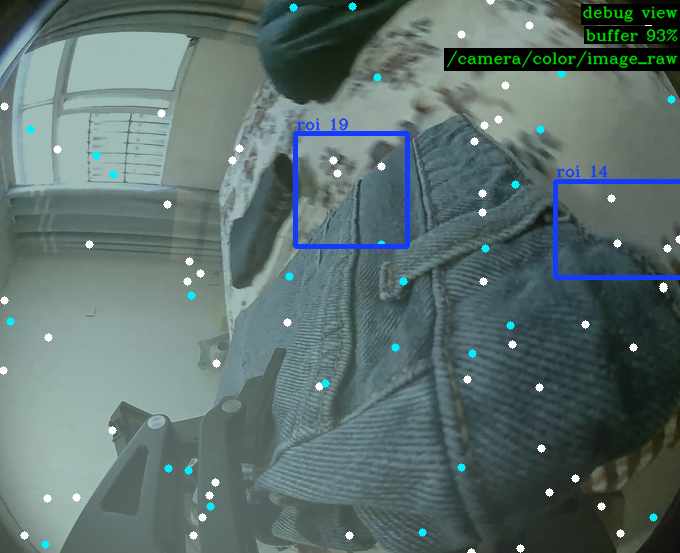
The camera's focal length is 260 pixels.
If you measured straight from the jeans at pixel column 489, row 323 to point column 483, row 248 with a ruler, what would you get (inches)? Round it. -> Just about 1 inch.
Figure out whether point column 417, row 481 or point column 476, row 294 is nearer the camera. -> I'd say point column 417, row 481.
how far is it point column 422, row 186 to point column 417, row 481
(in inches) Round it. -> Estimated: 4 inches.
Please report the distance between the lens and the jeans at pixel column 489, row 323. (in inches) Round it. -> It's about 2 inches away.
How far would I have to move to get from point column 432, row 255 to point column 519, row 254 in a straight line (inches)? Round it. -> My estimate is 1 inch.
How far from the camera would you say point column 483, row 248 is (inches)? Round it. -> Approximately 3 inches.
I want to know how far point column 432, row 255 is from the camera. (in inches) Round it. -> I'd say 3 inches.
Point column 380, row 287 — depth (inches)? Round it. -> It's 4 inches away.
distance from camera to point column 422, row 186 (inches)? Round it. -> Somewhere near 4 inches.
